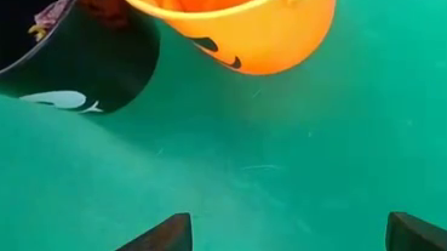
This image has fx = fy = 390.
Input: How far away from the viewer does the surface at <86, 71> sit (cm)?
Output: 27.1 centimetres
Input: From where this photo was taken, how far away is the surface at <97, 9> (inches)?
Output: 9.9 inches
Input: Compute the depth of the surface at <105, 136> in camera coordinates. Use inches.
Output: 13.5 inches
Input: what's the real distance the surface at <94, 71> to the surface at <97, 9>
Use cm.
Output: 4.3 centimetres
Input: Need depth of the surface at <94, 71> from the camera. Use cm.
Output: 27.6 centimetres
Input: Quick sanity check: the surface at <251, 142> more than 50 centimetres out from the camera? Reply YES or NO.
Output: NO
